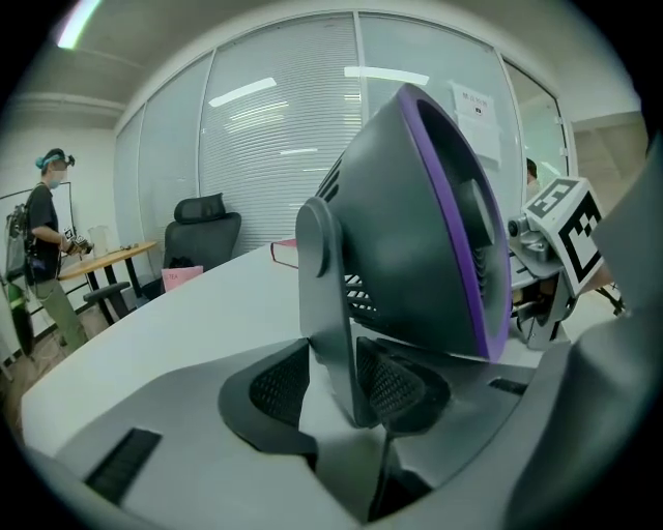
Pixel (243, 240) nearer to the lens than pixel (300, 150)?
No

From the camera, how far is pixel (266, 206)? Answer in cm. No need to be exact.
83

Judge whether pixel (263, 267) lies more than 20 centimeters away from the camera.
Yes

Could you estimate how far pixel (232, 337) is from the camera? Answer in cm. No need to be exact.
14

